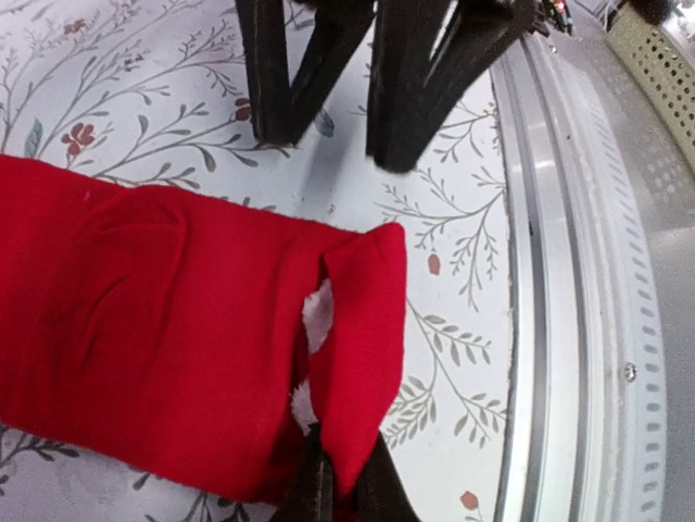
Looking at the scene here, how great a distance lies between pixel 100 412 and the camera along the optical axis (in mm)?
77

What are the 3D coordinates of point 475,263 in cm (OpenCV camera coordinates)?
(5.2, 0.3, 14.1)

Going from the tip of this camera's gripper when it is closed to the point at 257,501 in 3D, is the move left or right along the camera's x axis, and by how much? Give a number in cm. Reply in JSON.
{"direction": "left", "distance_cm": 2.3}

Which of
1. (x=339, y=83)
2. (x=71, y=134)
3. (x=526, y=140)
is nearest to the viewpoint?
(x=71, y=134)

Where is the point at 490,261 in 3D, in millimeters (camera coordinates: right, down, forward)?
(60, 2, 144)

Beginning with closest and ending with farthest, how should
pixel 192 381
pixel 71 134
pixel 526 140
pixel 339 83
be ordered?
1. pixel 192 381
2. pixel 71 134
3. pixel 339 83
4. pixel 526 140

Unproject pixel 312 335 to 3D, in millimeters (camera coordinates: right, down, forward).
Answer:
(-9, 22, 100)

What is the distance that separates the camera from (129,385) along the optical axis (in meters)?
0.082

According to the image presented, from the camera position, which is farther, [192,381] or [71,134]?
[71,134]

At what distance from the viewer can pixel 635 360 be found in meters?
0.149

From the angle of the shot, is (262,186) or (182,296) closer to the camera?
(182,296)

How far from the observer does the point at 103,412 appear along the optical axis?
77mm

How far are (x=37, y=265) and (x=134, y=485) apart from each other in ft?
0.231

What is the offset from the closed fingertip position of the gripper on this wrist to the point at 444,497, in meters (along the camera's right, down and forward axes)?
(0.033, 0.028, 0.008)

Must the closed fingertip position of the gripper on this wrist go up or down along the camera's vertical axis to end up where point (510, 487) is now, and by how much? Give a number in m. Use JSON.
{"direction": "down", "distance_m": 0.033}

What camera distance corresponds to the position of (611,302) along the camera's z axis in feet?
0.519

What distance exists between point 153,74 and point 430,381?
16.6 centimetres

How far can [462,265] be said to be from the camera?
5.47 inches

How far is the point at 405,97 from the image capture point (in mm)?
77

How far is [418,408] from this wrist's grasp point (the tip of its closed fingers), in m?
0.030

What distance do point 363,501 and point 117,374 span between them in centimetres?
6.9

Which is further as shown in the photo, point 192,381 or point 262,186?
point 262,186

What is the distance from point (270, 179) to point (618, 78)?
43.9cm

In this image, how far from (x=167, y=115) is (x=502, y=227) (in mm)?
149

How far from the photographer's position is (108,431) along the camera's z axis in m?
0.075

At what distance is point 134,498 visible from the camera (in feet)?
0.252

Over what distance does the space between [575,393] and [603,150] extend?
0.185 meters
